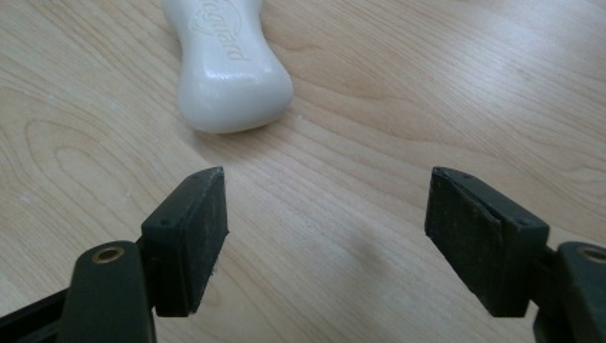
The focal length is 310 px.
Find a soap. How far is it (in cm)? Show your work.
Location: (225, 65)
Endpoints: (182, 69), (273, 54)
Size in pixels = sqrt((273 - 182)^2 + (69 - 54)^2) = 92 px
True size: about 3.9 cm
Depth = focal length * true size / size in pixels = 310 * 3.9 / 92 = 13.1 cm
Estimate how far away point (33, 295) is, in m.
0.12
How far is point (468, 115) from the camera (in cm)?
16.3
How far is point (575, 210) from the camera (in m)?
0.15
